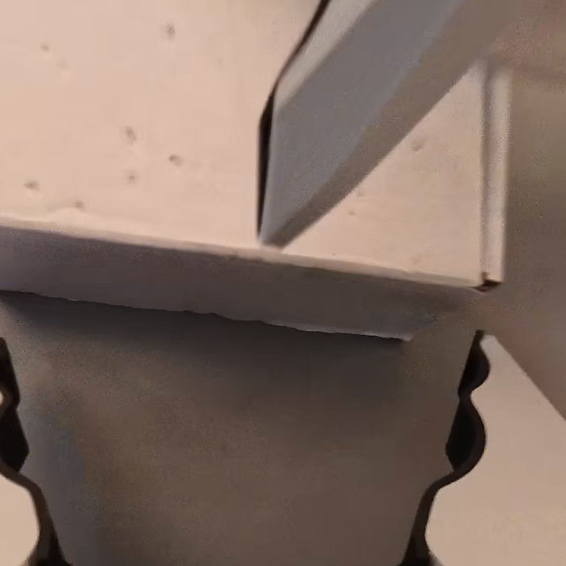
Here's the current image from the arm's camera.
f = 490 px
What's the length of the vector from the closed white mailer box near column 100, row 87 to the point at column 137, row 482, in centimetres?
~11.8 centimetres
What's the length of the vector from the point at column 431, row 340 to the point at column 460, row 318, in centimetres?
~1.5 centimetres
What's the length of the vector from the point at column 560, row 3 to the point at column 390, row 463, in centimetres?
~13.2 centimetres
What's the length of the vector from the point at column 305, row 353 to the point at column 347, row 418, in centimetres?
~2.7 centimetres
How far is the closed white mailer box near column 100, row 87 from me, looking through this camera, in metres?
~0.135 metres
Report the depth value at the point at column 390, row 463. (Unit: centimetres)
~16.6 centimetres
